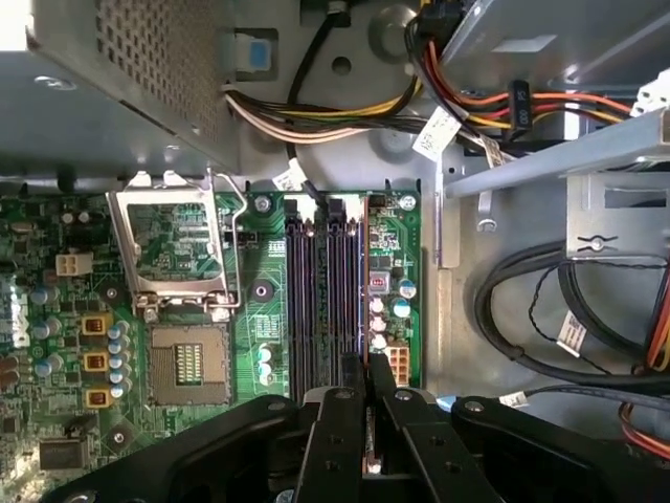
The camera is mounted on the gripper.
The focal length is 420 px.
> Does the perforated metal box at column 127, row 64 appear deeper in the image than point column 585, row 388? (Y/N)
N
> Next: point column 336, row 416 or point column 388, row 210, which is closer to the camera?
point column 336, row 416
> Please tell me the depth of point column 264, row 107 as seen from the camera. I need it in m.
0.192
> What's the distance from my viewpoint to point column 156, row 100? I need it in m.
0.109
> Need the closer of point column 63, row 178 and point column 550, row 464 to the camera.
point column 550, row 464
> What's the distance between point column 388, row 210 and the perforated metal box at column 127, row 64? I need it in m.
0.139
> From point column 336, row 416, how far is point column 264, row 107? I need it in m.
0.144
